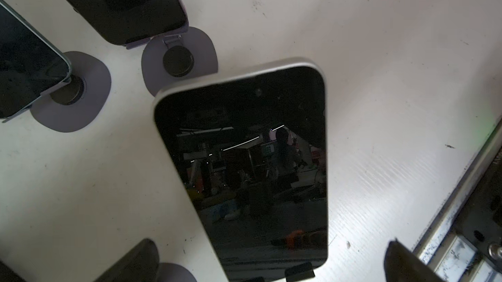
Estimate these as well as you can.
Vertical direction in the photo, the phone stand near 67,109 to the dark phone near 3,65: up.
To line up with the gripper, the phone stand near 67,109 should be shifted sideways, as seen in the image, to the right.
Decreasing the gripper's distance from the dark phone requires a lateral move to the left.
